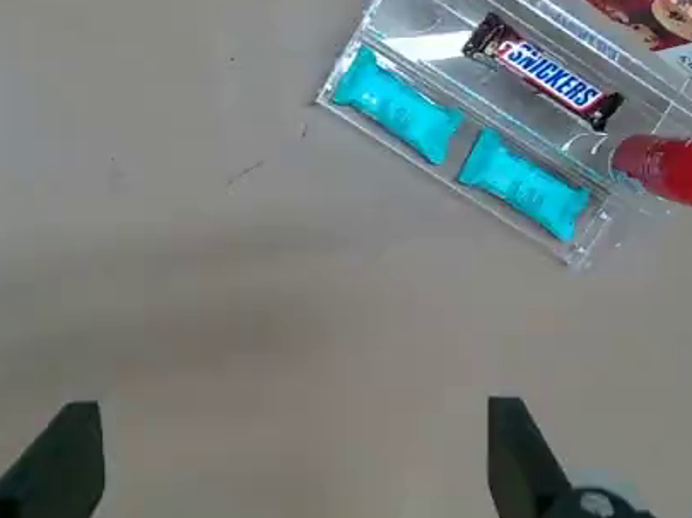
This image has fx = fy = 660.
planar gripper move to the red bottle @ x=689, y=171:
Right 0.257 meters, up 0.017 meters
forward distance from fingertips along the tool axis to the red bottle @ x=689, y=171:
0.316 meters
